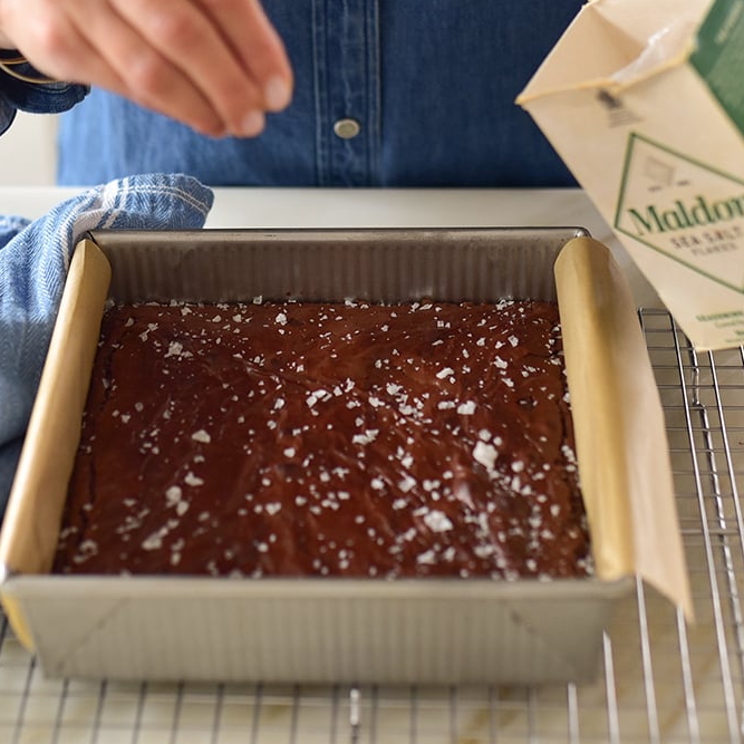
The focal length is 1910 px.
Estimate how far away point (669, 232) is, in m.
0.733
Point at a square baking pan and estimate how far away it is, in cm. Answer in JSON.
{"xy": [351, 609], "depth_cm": 67.9}
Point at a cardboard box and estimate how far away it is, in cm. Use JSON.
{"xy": [722, 147], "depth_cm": 69.3}
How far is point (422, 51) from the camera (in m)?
0.995
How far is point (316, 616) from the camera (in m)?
0.681
